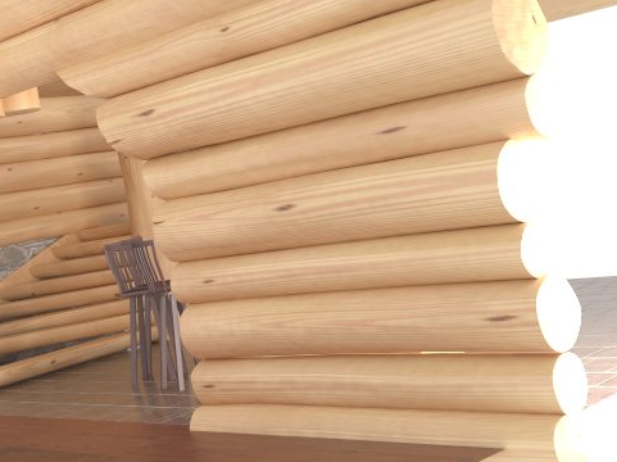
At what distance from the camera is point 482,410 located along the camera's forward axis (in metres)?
6.49

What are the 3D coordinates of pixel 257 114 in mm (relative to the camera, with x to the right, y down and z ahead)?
(-327, -741, 7240)

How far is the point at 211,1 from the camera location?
7.43 m

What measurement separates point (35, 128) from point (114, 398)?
5.15m

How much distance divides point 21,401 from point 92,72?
3743 millimetres

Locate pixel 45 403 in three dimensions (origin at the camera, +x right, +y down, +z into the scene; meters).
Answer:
(-2.39, 1.57, 10.26)

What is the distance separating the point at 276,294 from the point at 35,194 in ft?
23.5

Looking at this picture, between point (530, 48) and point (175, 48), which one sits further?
point (175, 48)

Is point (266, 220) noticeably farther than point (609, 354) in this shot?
No

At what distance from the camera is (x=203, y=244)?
25.5 feet

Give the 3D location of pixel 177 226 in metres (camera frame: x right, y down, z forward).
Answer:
(-0.91, -0.03, 7.90)

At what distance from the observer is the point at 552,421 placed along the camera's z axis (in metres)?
6.14

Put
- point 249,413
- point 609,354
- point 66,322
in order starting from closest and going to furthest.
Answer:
point 249,413
point 609,354
point 66,322

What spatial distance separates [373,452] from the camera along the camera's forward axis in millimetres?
6620

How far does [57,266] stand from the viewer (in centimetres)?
1373

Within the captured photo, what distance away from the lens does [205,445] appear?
7472mm

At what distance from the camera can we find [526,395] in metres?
6.22

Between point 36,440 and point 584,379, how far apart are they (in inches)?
168

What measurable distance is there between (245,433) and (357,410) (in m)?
0.94

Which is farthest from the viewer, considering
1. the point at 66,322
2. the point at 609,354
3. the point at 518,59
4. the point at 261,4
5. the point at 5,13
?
the point at 66,322

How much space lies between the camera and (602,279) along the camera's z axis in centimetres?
1253

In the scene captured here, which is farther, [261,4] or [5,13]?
[5,13]

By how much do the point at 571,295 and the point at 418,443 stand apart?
4.02 ft
